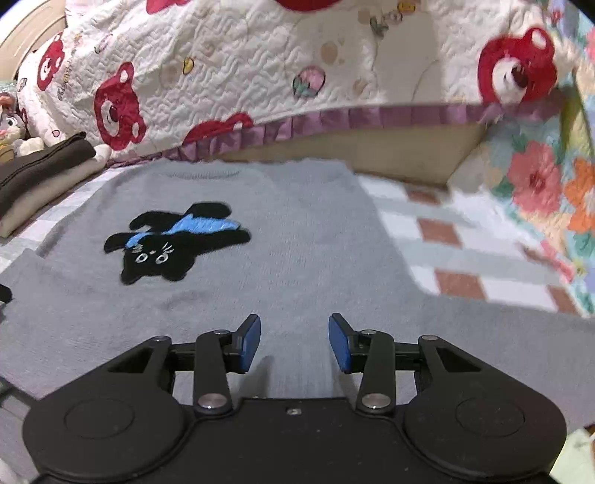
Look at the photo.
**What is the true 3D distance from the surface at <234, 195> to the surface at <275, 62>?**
Best guess: 310 mm.

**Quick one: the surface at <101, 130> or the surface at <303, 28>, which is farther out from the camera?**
The surface at <101, 130> is the farther one.

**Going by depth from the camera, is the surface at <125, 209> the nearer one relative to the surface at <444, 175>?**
Yes.

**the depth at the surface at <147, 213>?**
Roughly 389 mm from the viewpoint.

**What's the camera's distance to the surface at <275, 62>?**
Looks like 468 mm.

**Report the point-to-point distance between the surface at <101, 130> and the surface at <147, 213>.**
It comes to 517 mm.

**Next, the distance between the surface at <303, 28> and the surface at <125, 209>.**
roughly 487 mm

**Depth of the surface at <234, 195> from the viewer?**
Its depth is about 437 mm.

